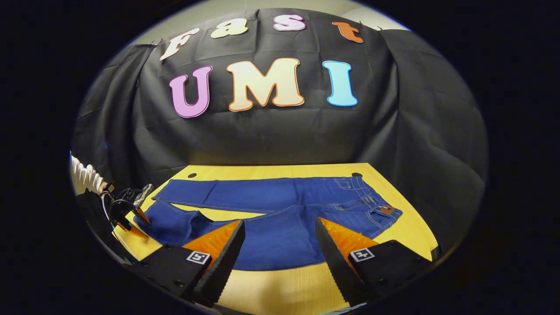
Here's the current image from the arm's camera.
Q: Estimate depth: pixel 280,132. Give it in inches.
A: 23.4 inches
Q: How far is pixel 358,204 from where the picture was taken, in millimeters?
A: 380 millimeters
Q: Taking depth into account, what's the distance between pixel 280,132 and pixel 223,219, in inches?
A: 17.5 inches
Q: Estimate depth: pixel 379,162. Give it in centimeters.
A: 65.1 centimeters
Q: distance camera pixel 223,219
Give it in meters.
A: 0.350 meters
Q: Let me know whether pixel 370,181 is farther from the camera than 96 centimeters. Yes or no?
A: no
